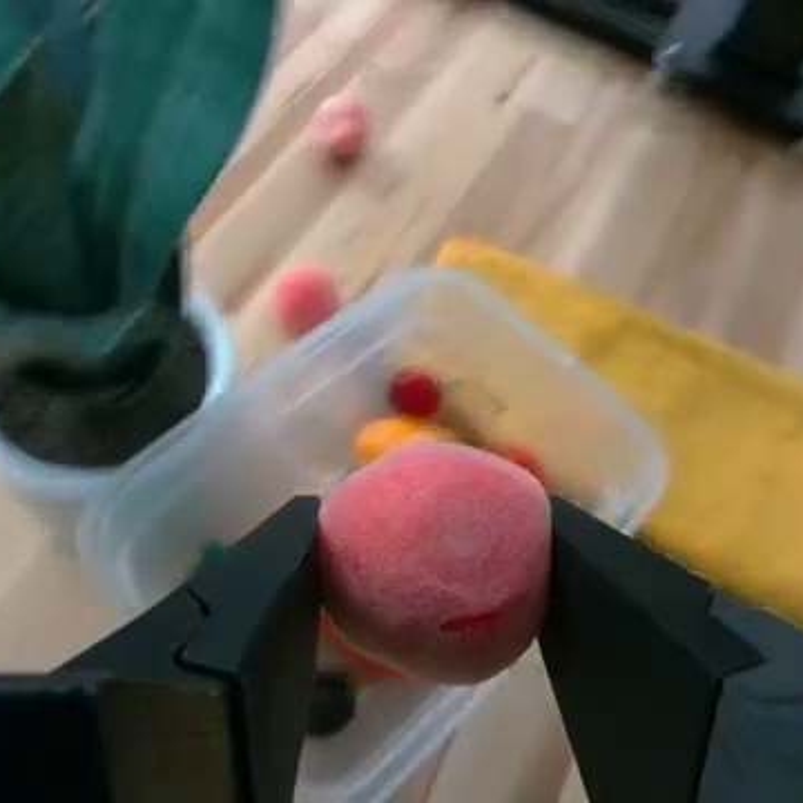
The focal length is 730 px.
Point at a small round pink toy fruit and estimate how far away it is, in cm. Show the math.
Location: (438, 516)
Endpoints: (434, 442), (434, 679)
Apparent size = 679 − 442 = 237 px
Physical size ≈ 3.0 cm
Depth = focal length × physical size / apparent size = 730 × 3.0 / 237 = 9.2 cm
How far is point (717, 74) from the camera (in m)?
0.48
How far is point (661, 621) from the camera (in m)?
0.07
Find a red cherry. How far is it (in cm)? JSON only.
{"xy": [418, 393], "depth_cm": 31.5}
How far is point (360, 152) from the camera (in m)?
0.43
